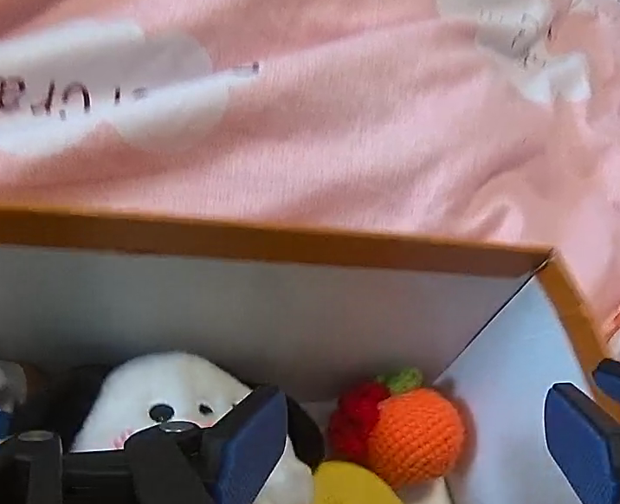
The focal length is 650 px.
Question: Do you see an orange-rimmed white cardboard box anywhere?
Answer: yes

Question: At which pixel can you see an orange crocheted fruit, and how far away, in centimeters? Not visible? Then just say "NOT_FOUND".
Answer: (417, 436), 25.0 centimeters

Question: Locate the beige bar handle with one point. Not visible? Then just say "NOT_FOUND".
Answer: NOT_FOUND

